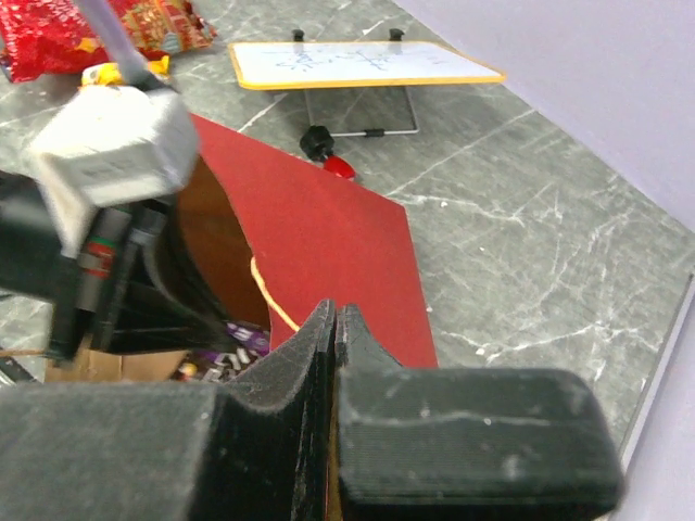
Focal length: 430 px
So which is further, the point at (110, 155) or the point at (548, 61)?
the point at (548, 61)
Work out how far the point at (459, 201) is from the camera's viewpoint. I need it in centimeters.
57.2 centimeters
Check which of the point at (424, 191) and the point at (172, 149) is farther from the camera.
the point at (424, 191)
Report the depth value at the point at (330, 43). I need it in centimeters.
58.4 centimeters
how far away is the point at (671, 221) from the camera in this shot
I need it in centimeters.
64.2 centimeters
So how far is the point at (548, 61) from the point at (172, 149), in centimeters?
62.0 centimeters
